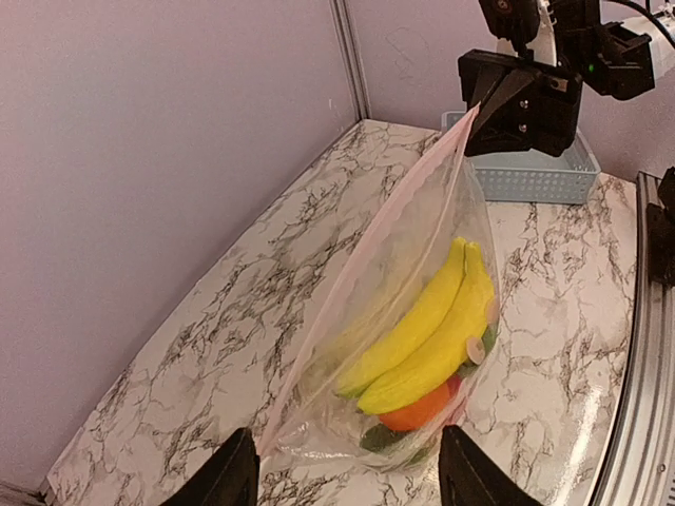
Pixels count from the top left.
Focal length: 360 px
To be level with the banana at pixel (439, 357), the gripper must still advance 15.0 cm.
Relative to my fingers, the banana at pixel (439, 357) is on my right.
